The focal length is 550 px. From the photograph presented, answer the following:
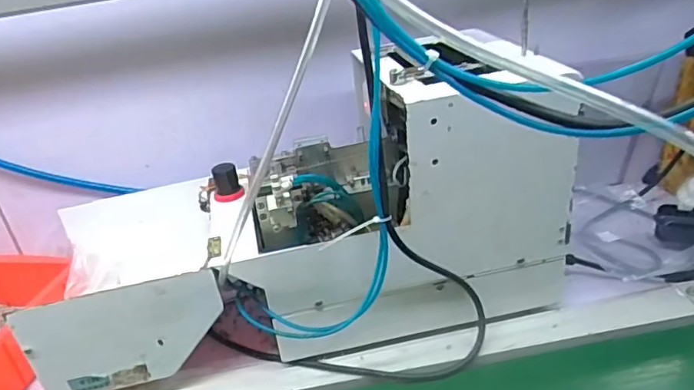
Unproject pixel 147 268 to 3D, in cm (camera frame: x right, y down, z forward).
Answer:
(-27.6, 10.1, 74.0)

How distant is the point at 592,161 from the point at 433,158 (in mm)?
522

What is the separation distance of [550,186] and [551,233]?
0.196ft

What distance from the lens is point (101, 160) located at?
0.737m

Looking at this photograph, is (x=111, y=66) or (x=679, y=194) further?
(x=679, y=194)

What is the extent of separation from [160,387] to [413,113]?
401 mm

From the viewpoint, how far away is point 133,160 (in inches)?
29.28

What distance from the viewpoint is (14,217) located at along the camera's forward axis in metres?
0.740

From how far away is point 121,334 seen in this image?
52.9cm

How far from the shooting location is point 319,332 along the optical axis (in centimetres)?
54.3

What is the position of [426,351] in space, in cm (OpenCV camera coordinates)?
(8.6, 17.4, 60.5)

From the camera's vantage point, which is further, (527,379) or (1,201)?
(1,201)

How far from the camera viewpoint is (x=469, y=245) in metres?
0.580

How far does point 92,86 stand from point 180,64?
0.390ft

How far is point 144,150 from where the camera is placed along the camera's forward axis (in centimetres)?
74.2

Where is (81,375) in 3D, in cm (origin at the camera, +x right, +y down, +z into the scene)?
(-27.2, 18.4, 53.9)

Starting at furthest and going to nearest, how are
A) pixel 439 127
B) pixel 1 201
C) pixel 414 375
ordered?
pixel 1 201 → pixel 414 375 → pixel 439 127

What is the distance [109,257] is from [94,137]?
16.3 centimetres

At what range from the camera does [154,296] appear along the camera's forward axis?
0.520 m

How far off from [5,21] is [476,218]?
1.925 ft

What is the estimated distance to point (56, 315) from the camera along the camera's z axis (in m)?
0.506

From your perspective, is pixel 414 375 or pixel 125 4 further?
pixel 125 4

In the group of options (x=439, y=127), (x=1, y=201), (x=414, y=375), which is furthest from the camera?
(x=1, y=201)
